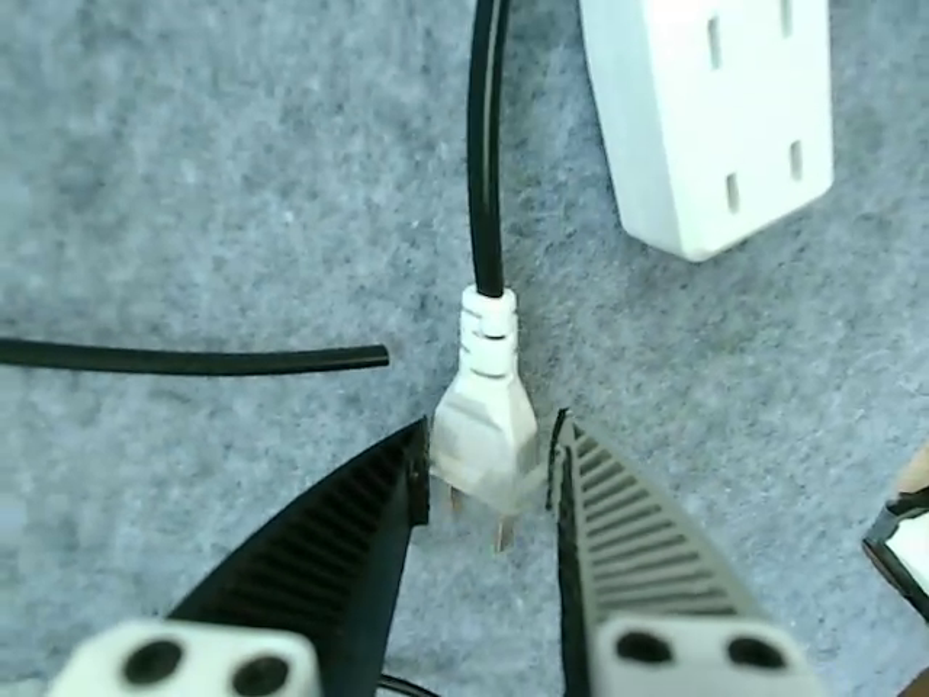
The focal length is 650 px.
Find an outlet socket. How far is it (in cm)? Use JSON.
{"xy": [713, 108], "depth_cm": 9.2}
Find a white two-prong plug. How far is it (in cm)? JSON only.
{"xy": [486, 433], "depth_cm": 11.6}
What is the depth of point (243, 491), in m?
0.12
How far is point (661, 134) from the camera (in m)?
0.09
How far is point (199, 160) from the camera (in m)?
0.09
